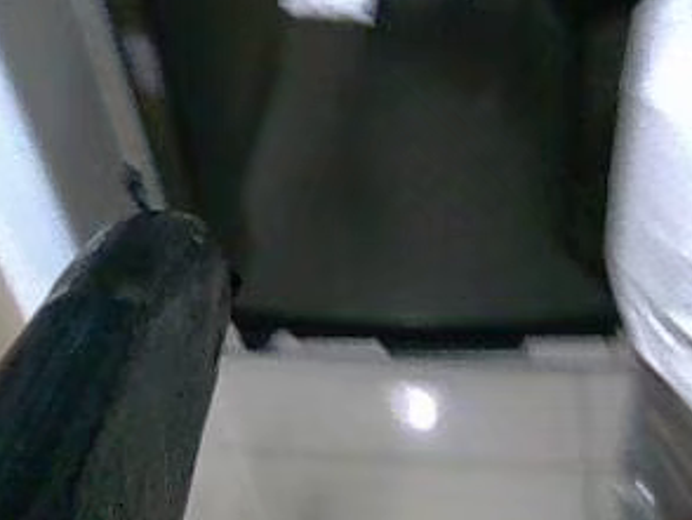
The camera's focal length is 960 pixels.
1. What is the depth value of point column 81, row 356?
71 millimeters.
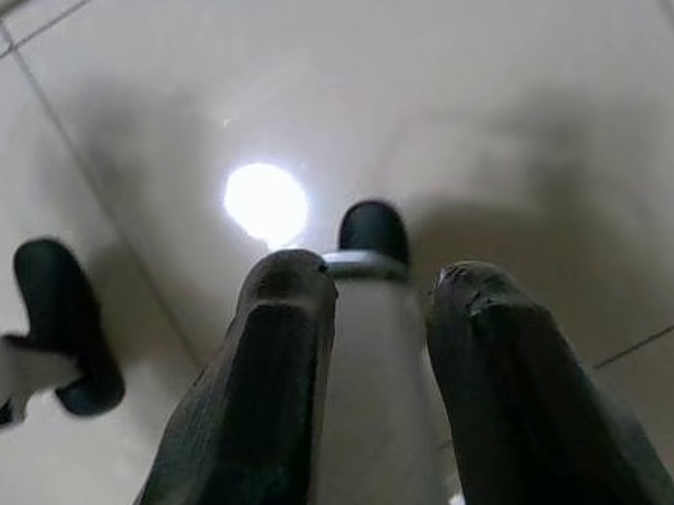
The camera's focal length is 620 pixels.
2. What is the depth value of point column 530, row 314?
76 millimeters.
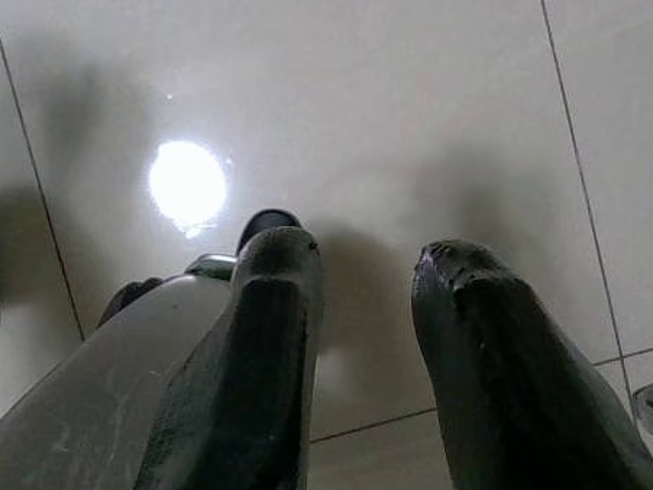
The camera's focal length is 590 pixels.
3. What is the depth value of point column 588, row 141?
631 millimeters.
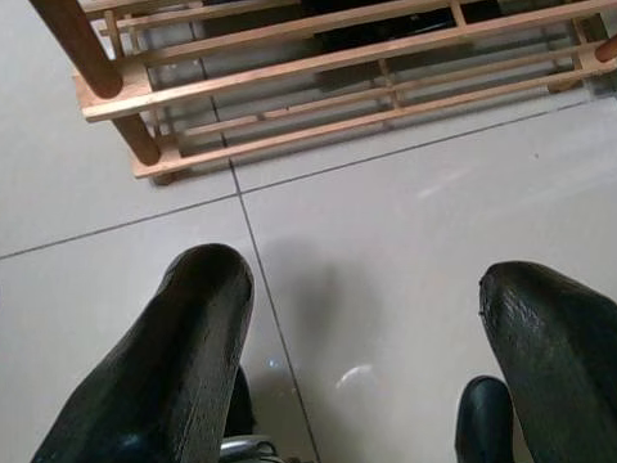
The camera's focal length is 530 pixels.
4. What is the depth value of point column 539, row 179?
715 millimeters.
